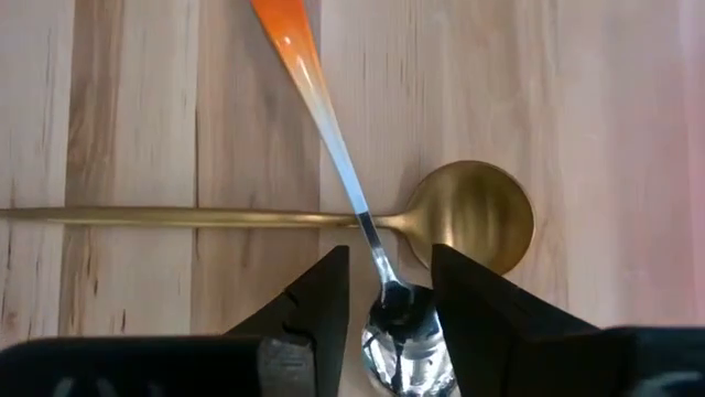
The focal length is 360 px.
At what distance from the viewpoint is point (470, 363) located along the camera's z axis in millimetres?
76

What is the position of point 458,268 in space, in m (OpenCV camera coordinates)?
(0.024, 0.017, 0.086)

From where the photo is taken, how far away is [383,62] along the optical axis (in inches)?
5.13

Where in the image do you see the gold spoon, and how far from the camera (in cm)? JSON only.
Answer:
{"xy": [468, 215], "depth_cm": 11.7}

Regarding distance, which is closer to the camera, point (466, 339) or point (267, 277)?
point (466, 339)

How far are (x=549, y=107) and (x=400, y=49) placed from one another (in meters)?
0.059

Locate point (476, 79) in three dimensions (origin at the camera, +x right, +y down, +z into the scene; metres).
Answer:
(0.043, -0.044, 0.131)

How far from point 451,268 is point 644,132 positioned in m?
0.105

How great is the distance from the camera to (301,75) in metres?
0.123

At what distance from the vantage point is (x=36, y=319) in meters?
0.121

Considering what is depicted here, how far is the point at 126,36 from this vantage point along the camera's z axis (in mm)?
127

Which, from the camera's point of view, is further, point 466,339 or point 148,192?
point 148,192

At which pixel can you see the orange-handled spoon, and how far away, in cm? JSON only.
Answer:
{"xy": [329, 139], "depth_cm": 12.4}

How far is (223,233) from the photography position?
0.411 ft

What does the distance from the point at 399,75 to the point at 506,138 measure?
4.5cm

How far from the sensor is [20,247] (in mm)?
122

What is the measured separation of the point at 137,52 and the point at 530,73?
0.144 m

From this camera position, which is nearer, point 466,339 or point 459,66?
point 466,339

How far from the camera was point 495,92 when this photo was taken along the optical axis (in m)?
0.131
